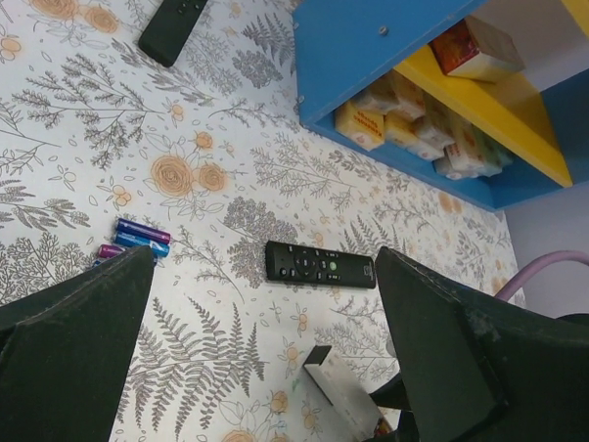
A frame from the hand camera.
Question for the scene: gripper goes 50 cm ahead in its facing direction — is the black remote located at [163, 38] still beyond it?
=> No
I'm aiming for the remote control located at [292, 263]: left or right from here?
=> The remote control located at [292, 263]? right.
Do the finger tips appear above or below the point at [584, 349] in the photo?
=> The finger tips appear above the point at [584, 349] in the photo.
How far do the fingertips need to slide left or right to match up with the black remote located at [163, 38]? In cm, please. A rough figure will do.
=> Estimate: 10 cm left.
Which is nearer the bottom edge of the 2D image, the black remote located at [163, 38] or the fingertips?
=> The fingertips are closer to the bottom edge than the black remote located at [163, 38].
